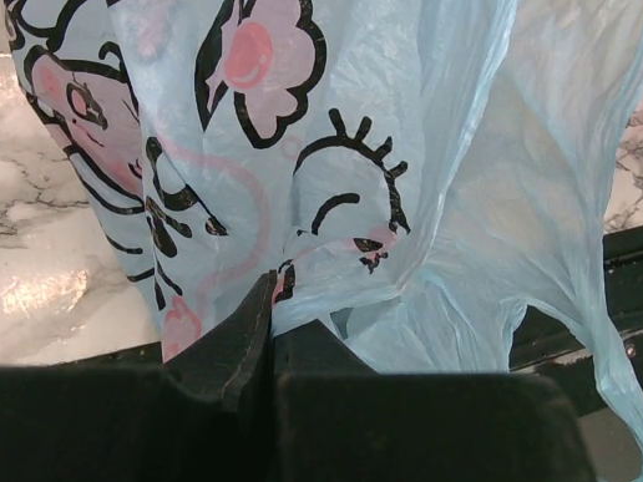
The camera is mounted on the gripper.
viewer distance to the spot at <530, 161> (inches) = 10
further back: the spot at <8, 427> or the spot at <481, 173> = spot at <481, 173>
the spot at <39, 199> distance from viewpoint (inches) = 10
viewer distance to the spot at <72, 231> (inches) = 10
